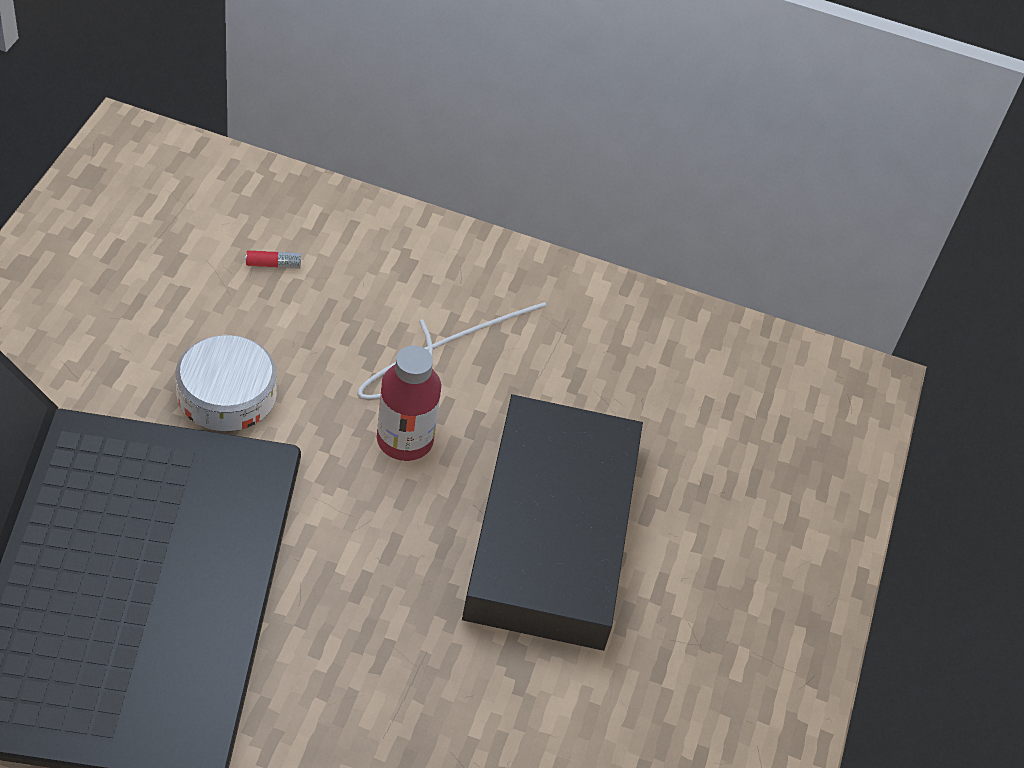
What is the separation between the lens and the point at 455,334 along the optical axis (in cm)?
145.8

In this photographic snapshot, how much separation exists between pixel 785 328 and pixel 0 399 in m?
0.71

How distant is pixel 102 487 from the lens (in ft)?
4.25

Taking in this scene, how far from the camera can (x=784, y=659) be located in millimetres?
1288

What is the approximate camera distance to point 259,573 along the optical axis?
1264 mm

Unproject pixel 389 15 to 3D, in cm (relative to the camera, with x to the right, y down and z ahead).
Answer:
(-13.8, -41.5, 180.3)

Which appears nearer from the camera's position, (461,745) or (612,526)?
(461,745)

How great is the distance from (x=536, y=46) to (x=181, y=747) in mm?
918

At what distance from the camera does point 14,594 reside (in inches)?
48.21

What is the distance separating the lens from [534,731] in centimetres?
122.0

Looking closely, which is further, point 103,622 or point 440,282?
point 440,282

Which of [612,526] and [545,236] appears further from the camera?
[545,236]

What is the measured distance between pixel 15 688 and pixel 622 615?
0.47 meters

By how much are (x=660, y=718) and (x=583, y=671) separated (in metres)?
0.07

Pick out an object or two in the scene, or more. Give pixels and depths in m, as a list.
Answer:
- laptop (130, 583): 1.243 m
- bottle (409, 405): 1.309 m

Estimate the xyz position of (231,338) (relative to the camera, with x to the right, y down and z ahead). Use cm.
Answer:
(-24.2, -3.9, 138.2)

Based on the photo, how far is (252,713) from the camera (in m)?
1.20

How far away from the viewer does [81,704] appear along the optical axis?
1.17 meters
